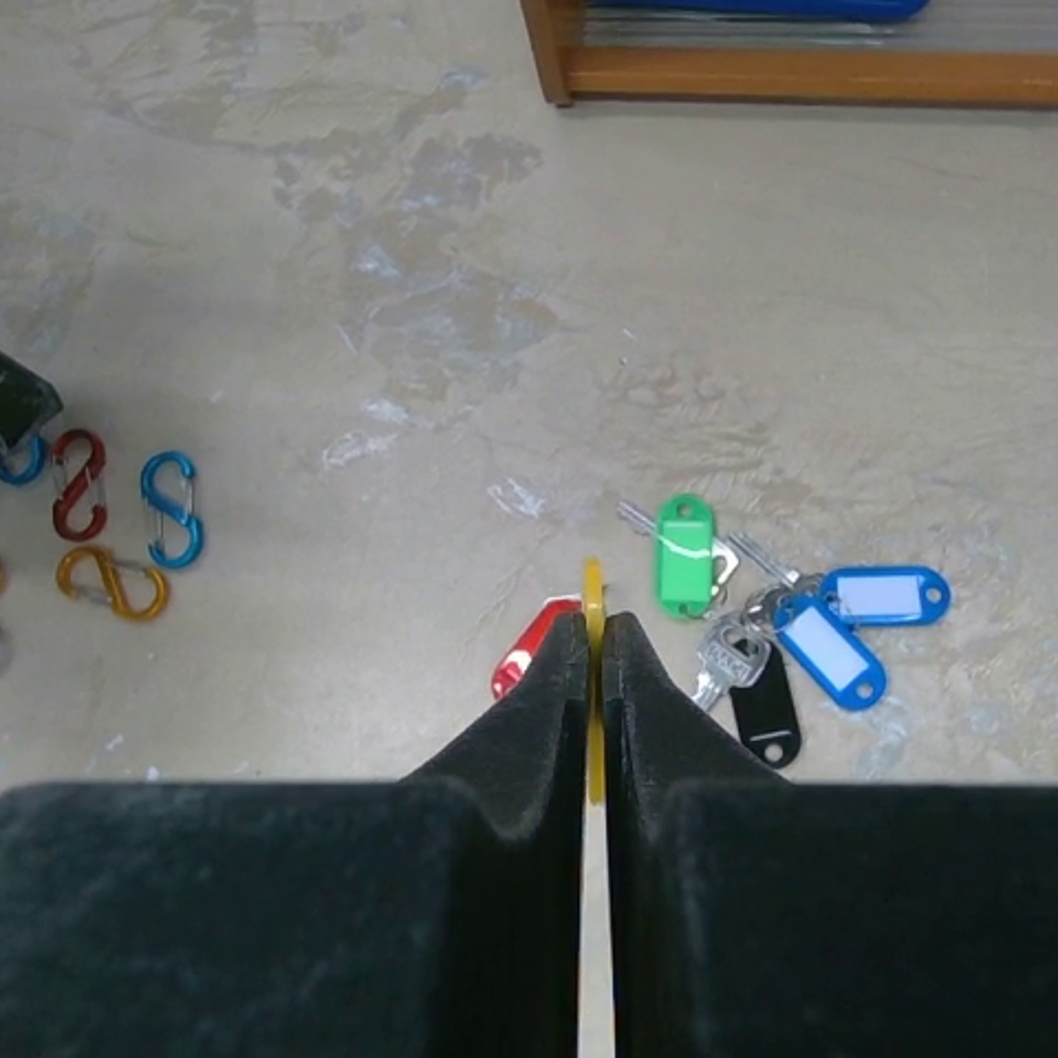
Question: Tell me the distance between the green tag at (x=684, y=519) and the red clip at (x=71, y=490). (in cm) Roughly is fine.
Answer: 26 cm.

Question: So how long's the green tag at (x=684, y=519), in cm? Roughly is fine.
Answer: 5 cm.

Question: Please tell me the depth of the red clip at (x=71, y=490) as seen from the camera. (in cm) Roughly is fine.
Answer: 37 cm.

